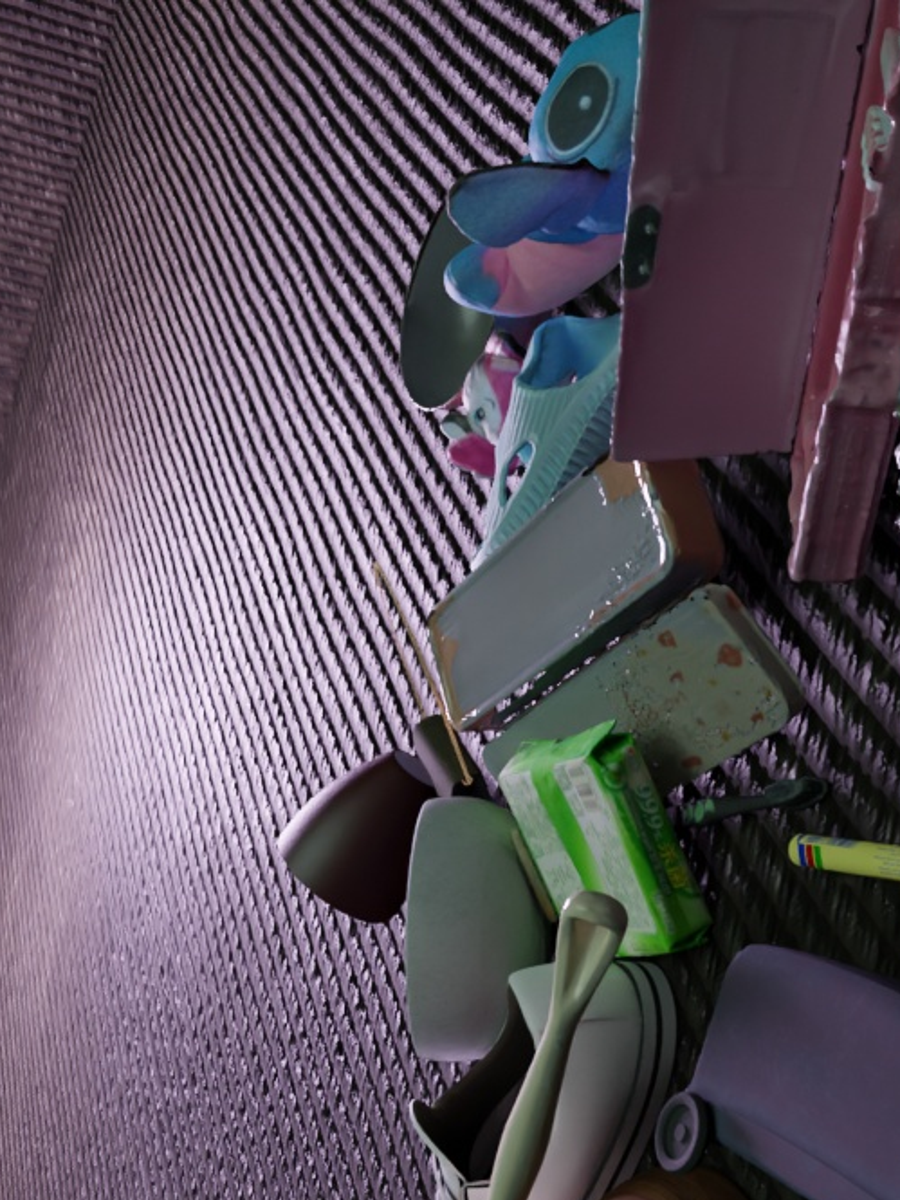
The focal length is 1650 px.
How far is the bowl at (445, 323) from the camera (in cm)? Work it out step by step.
Edge pixels: (436, 216), (529, 333)
Real size ~ 9.2 cm
Apparent size = sqrt((529 - 436)**2 + (333 - 216)**2) = 149 px
Distance = focal length * real size / apparent size = 1650 * 9.2 / 149 = 101.9 cm
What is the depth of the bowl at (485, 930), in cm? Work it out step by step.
Edge pixels: (470, 797), (470, 1062)
Real size ~ 13.7 cm
Apparent size = 1062 - 797 = 265 px
Distance = focal length * real size / apparent size = 1650 * 13.7 / 265 = 85.3 cm
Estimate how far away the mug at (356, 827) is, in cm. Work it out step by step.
Edge pixels: (399, 750), (350, 917)
Real size ~ 10.9 cm
Apparent size = sqrt((399 - 350)**2 + (917 - 750)**2) = 174 px
Distance = focal length * real size / apparent size = 1650 * 10.9 / 174 = 103.4 cm
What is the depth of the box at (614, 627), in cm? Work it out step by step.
Edge pixels: (449, 722), (734, 593)
Real size ~ 15.2 cm
Apparent size = sqrt((734 - 449)**2 + (722 - 593)**2) = 313 px
Distance = focal length * real size / apparent size = 1650 * 15.2 / 313 = 80.1 cm
